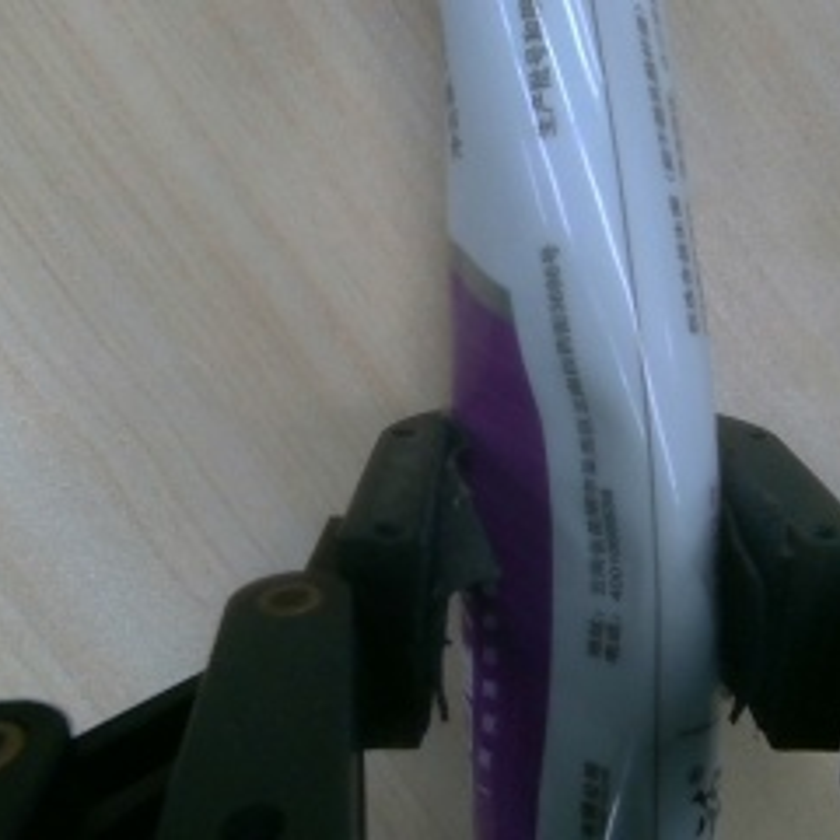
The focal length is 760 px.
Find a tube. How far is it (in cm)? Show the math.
Pixel: (586, 421)
Opposite edges: (456, 422), (712, 417)
Apparent size = √((712 - 456)² + (422 - 417)²) = 256 px
Physical size ≈ 2.7 cm
Depth = focal length × physical size / apparent size = 760 × 2.7 / 256 = 8.0 cm
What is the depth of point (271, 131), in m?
0.113
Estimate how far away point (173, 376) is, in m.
0.115
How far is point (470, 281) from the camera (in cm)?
7.7
